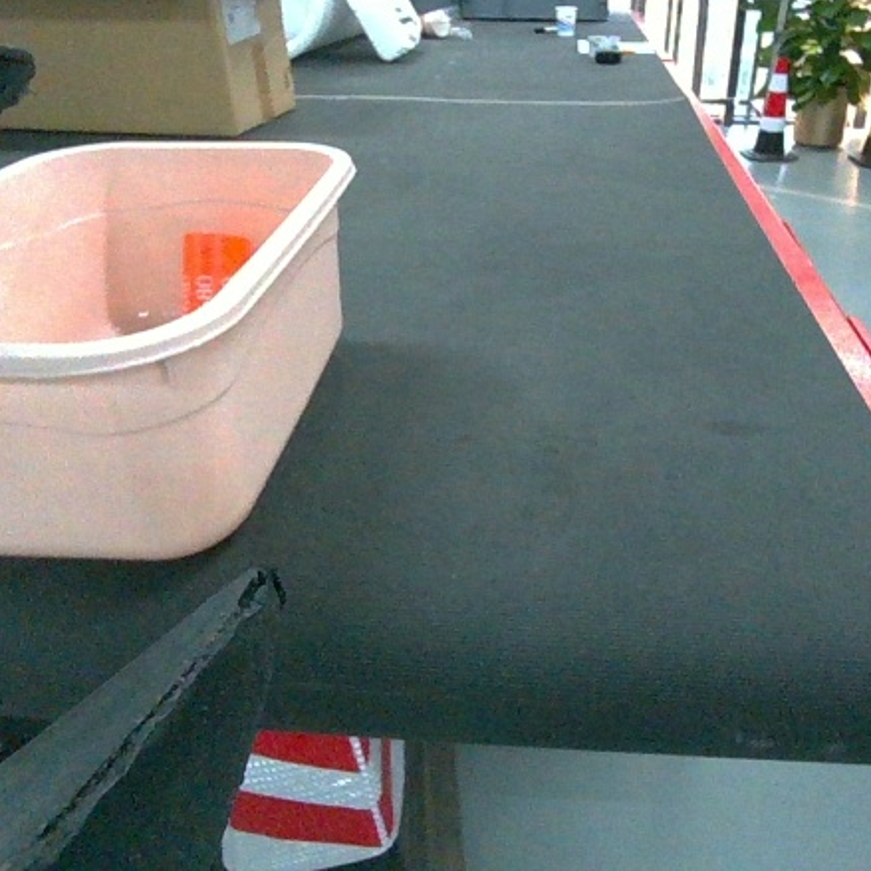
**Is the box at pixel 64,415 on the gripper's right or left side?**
Left

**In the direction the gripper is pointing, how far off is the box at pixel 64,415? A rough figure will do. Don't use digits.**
Nine inches

